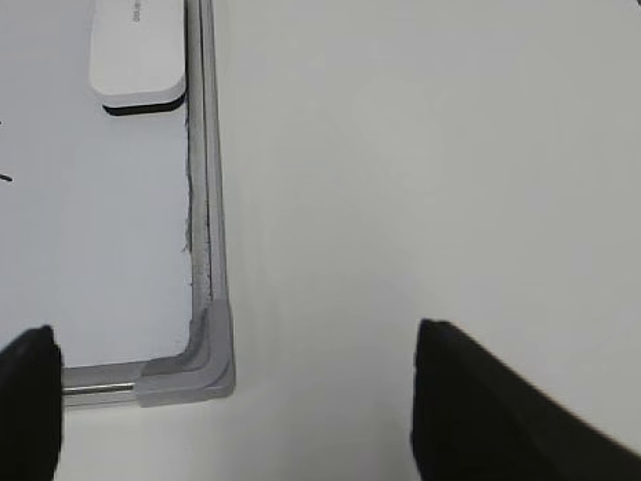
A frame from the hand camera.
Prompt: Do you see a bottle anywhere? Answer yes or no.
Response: No

Prompt: Where in the image can you see the eraser?
Response: (138, 38)

